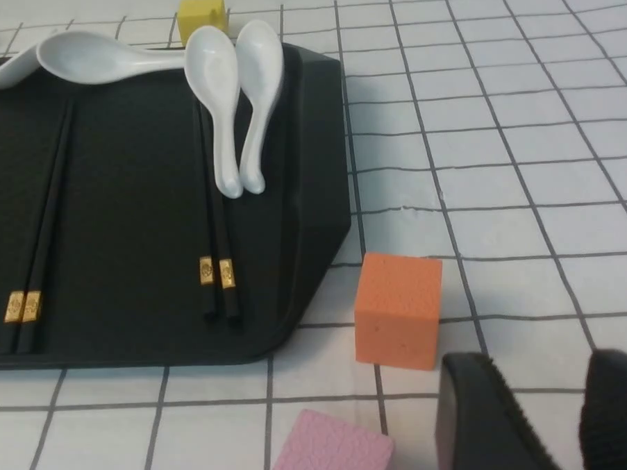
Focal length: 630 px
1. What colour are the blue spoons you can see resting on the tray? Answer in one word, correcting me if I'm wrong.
White
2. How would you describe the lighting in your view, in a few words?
Soft, even and fairly bright.
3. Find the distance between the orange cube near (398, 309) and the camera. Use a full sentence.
The distance from the camera to the orange cube near (398, 309) is 10.3in.
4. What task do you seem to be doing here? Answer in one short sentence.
I seem to be picking up or moving coloured blocks around a tray of utensils.
